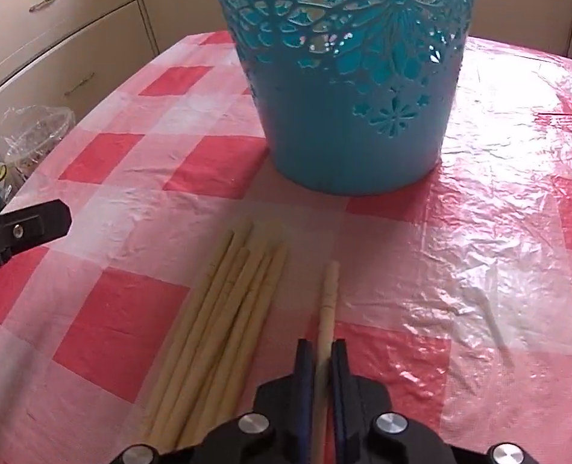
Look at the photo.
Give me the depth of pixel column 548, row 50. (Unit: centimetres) Around 77.5 centimetres
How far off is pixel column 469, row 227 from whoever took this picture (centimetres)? Around 15.6 centimetres
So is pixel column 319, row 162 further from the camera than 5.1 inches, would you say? Yes
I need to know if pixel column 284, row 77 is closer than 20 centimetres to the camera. Yes
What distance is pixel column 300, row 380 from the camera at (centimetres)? Around 9.3 centimetres
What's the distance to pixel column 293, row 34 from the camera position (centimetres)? Around 12.2 centimetres
